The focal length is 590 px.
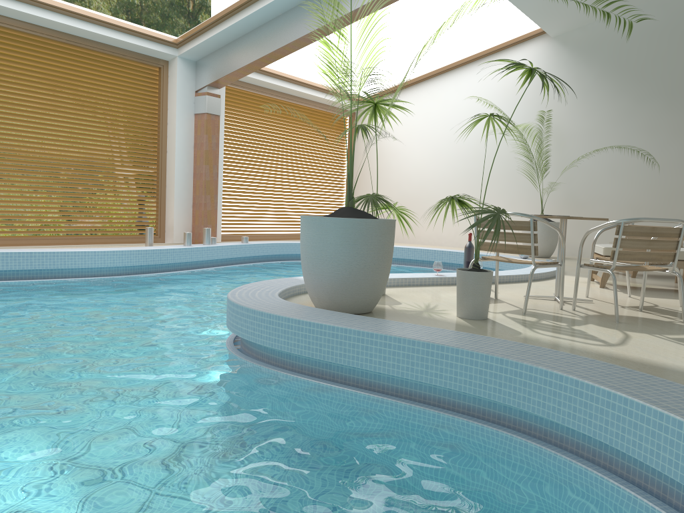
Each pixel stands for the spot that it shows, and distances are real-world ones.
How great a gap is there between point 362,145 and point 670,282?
8.25 meters

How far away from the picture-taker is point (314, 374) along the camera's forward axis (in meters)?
3.39

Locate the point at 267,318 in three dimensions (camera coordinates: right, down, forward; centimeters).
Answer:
(-44, 36, 347)

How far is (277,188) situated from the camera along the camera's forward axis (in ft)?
40.9

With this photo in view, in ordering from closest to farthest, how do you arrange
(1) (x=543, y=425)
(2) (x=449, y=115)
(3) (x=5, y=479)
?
(3) (x=5, y=479), (1) (x=543, y=425), (2) (x=449, y=115)

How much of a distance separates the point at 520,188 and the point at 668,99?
293 centimetres

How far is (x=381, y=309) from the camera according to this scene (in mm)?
4220

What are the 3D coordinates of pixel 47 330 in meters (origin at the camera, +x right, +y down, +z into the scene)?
(-2.10, 0.53, 4.23)

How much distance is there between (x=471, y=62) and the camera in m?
12.3

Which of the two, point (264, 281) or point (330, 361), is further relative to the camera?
point (264, 281)

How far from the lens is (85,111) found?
29.3 ft

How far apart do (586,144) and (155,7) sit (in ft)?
48.7

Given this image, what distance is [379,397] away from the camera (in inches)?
120

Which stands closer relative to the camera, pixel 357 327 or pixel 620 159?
pixel 357 327

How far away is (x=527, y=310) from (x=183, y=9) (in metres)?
19.4

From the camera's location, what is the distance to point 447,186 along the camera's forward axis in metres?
12.7

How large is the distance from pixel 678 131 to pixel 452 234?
4.56 m

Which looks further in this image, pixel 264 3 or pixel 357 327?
pixel 264 3

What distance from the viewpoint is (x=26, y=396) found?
111 inches

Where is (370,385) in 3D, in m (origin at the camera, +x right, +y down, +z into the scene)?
(0.15, 0.69, 3.18)

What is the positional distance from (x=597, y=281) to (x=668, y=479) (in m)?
5.13

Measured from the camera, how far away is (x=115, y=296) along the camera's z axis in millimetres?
5846

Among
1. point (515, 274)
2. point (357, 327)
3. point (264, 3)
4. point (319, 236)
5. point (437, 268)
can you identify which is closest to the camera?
point (357, 327)
